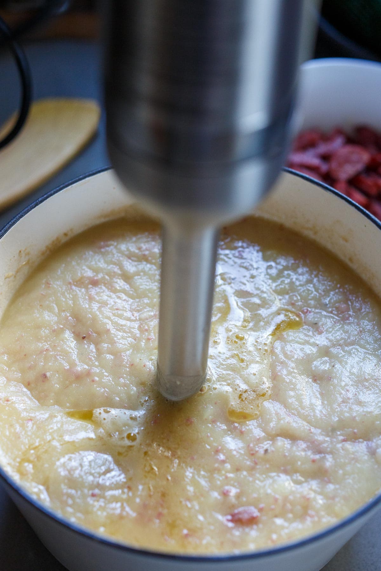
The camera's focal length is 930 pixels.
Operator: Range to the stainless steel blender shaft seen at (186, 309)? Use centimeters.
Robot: About 50 cm.
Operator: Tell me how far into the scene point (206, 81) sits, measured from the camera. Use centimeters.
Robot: About 39 cm.
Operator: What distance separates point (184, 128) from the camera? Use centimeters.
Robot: About 40 cm.
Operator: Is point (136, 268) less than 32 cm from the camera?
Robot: No.
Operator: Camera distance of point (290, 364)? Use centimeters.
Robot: About 61 cm.
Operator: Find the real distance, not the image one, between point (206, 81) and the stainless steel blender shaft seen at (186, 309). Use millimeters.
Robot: About 148 mm.
